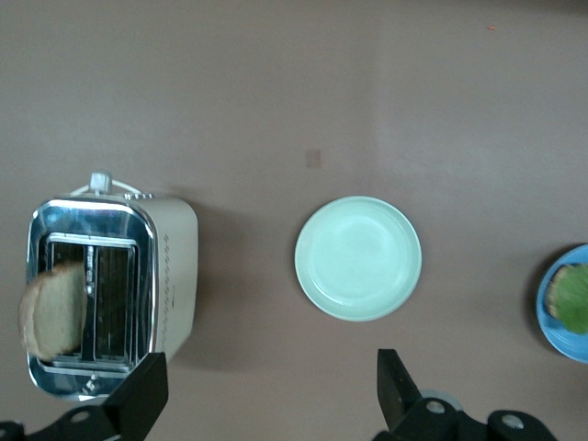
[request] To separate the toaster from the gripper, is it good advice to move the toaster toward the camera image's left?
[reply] Yes.
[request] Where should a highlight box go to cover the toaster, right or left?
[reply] Left.
